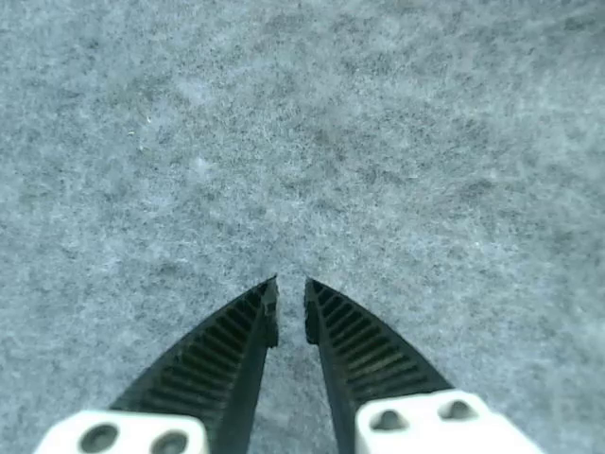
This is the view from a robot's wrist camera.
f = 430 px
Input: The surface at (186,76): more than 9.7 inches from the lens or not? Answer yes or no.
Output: No.
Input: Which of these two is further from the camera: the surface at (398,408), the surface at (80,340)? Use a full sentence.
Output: Looking at the surface at (398,408) and the surface at (80,340), the one further back is the surface at (80,340).
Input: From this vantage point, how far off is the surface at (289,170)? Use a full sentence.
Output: The surface at (289,170) is at a depth of 5 inches.
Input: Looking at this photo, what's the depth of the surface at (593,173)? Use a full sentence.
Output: The estimated depth of the surface at (593,173) from the camera is 5 inches.
